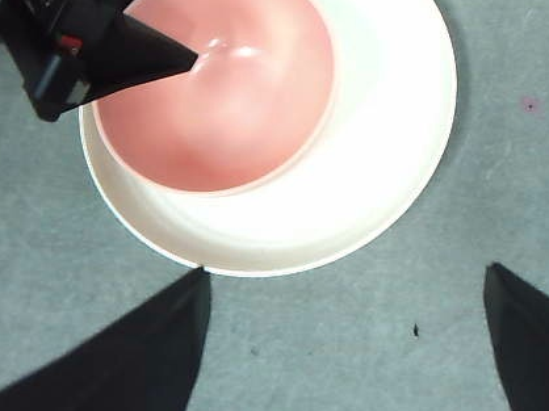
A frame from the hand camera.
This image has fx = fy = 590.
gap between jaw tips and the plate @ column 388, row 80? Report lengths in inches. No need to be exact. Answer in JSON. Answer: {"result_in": 9}
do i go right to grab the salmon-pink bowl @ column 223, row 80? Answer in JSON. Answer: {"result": false}
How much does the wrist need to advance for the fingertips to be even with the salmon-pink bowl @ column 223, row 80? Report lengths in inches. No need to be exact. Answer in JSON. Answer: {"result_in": 9}
